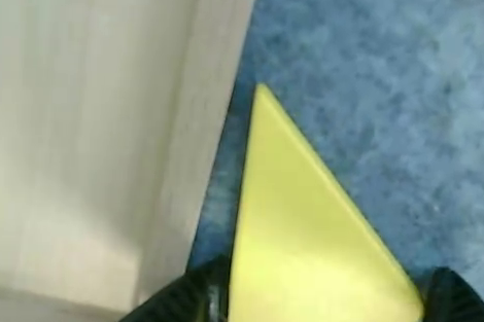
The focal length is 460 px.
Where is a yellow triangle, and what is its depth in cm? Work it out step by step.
Position in the image: (321, 293)
Edge pixels: (233, 255), (408, 279)
Apparent span = √((408 − 233)² + (279 − 255)²) = 177 px
Real span ≈ 4.2 cm
Depth = focal length × real span ÷ apparent span = 460 × 4.2 ÷ 177 = 10.9 cm
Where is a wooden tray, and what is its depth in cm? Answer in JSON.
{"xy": [78, 58], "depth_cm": 9.5}
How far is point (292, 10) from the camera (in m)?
0.092
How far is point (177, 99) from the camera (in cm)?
9.8
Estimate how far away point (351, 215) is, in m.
0.104
